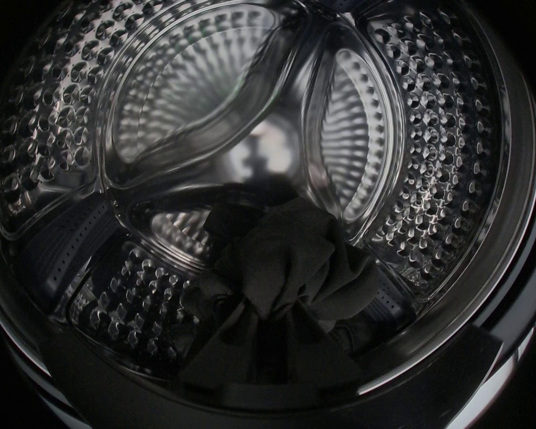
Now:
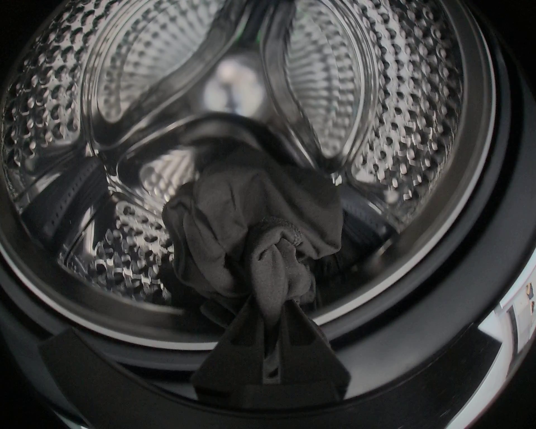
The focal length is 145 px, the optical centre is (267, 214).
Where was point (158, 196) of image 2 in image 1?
[172, 248]
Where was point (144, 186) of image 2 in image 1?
[156, 235]
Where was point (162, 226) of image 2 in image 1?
[171, 280]
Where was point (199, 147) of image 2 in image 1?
[220, 210]
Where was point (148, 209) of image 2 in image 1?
[158, 260]
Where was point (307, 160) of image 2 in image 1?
hidden
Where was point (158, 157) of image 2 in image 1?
[175, 211]
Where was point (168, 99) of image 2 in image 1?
[192, 156]
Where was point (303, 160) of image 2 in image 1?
hidden
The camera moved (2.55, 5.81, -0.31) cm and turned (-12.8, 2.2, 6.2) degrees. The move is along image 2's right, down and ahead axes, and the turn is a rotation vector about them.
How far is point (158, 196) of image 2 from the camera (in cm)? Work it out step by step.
In image 1: (172, 248)
Lens distortion: too large to triangulate
Estimated depth ≈ 22.3 cm
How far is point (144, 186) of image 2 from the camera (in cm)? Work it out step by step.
In image 1: (156, 235)
Lens distortion: too large to triangulate
Estimated depth ≈ 20.6 cm
